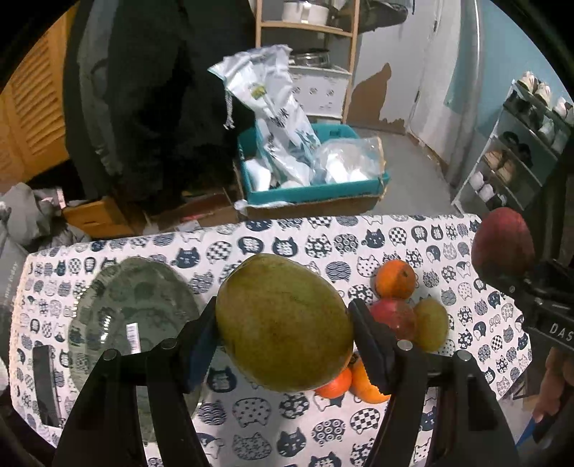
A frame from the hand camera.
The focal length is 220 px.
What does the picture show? A gripper holds a large greenish fruit over a table with a patterned cloth, with a bowl on the left, other fruit on the right and a room with shelves behind.
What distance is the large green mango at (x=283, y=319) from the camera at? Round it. 8 cm
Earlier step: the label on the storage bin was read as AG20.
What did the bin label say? AG20
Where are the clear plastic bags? In the teal box
